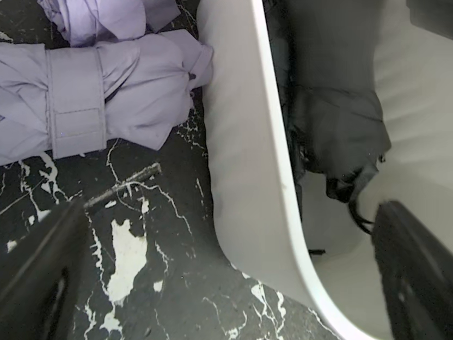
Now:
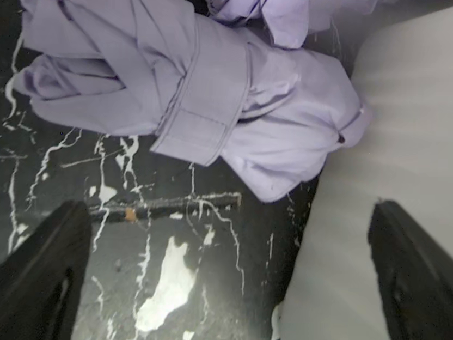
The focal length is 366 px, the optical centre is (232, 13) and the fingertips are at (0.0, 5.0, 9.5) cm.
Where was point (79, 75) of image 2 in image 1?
out of view
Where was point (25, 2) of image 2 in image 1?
out of view
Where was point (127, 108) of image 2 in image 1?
[13, 131]
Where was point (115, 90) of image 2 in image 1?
out of view
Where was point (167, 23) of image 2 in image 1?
[17, 60]
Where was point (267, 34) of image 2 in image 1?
[114, 36]
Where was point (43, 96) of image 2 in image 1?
out of view
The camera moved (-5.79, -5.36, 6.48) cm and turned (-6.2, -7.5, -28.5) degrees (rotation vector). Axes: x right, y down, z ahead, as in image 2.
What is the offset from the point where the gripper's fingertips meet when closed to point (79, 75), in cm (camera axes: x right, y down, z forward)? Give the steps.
Match in image 1: out of view, so can't triangulate
Depth ≈ 13.6 cm
Right of the camera = (x - centre x) * depth / focal length = (79 - 232) * 13.6 / 366 = -5.7 cm
Down from the camera = (y - centre y) * depth / focal length = (75 - 13) * 13.6 / 366 = 2.3 cm
From the fingertips = (right, down, depth) - fingertips = (-5.7, 2.3, 13.6) - (0.0, 5.0, 9.5) = (-5.7, -2.7, 4.1) cm
Between the fingers? no
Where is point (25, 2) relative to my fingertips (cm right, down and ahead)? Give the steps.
Match in image 1: out of view, so can't triangulate
Depth ≈ 13.0 cm
Right of the camera = (x - centre x) * depth / focal length = (25 - 232) * 13.0 / 366 = -7.4 cm
Down from the camera = (y - centre y) * depth / focal length = (2 - 13) * 13.0 / 366 = -0.4 cm
From the fingertips = (right, down, depth) - fingertips = (-7.4, -0.4, 13.0) - (0.0, 5.0, 9.5) = (-7.4, -5.4, 3.5) cm
Between the fingers? no
